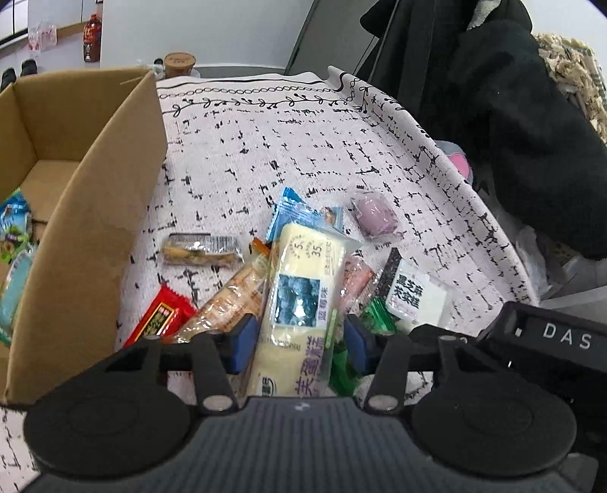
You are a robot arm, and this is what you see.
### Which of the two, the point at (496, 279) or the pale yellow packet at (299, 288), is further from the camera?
the point at (496, 279)

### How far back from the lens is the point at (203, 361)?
0.077 m

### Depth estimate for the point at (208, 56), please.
1.005 m

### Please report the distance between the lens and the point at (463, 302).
0.248 m

